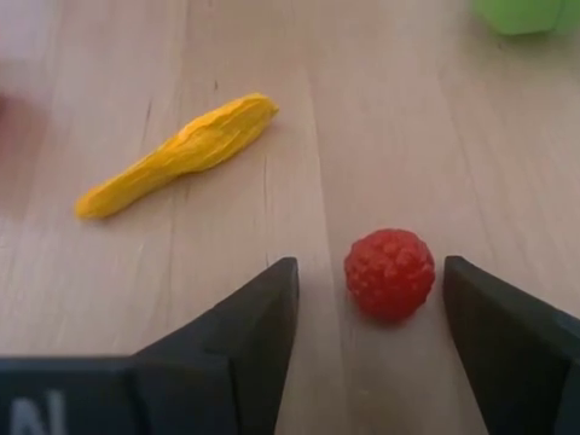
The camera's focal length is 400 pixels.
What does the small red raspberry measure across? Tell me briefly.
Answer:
Around 2.3 centimeters across.
